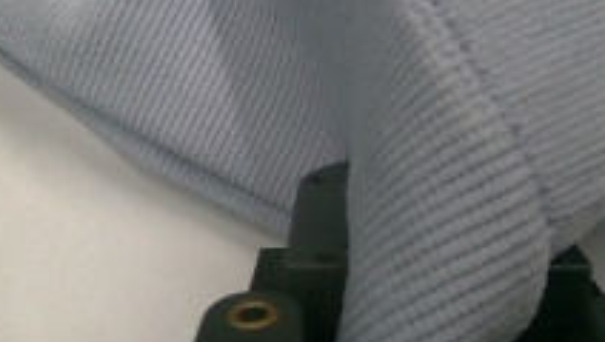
(1) Estimate how far from the lens pixel (315,121) is.
Solution: It's roughly 9.7 cm from the lens.
(2) So how far away from us is pixel (575,146) in this picture?
Solution: Estimated at 7.2 cm.
(3) Say which is more distant from the camera: pixel (480,192) or pixel (169,21).
Solution: Pixel (169,21).
(4) Work out how far pixel (315,104) is from the camera's viewpoint.
Solution: Somewhere near 9.6 cm.
(5) In the actual world, pixel (315,121) is how far from pixel (480,192)?
Solution: That's roughly 3.6 cm.
(6) From pixel (575,146), how far is pixel (443,27)?
Solution: Best guess: 2.1 cm.
